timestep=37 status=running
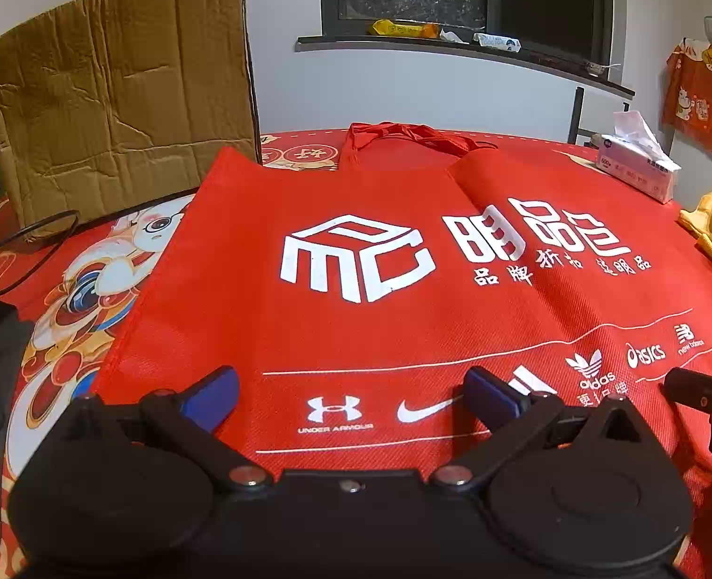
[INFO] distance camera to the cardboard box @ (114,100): 0.25 m
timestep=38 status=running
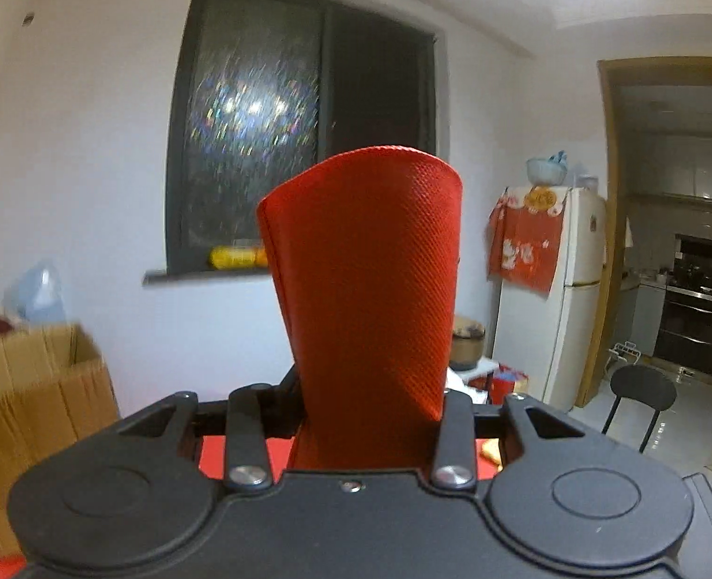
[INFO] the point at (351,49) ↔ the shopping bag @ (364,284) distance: 1.82 m
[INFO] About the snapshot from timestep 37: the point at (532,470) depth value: 0.06 m
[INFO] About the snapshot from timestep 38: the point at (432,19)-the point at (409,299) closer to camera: the point at (409,299)
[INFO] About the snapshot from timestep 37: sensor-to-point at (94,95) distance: 0.23 m
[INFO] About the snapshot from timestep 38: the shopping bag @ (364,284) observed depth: 0.09 m
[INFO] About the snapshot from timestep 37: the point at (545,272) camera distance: 0.21 m
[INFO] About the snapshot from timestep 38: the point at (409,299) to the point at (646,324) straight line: 3.41 m
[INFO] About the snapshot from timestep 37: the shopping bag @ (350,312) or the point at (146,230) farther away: the point at (146,230)
